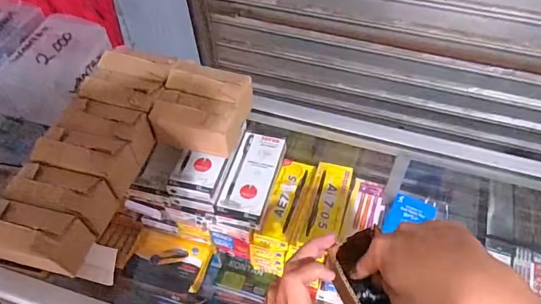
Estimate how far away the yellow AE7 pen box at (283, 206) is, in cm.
67.8
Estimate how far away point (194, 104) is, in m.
0.531
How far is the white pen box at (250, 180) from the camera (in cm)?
64.4
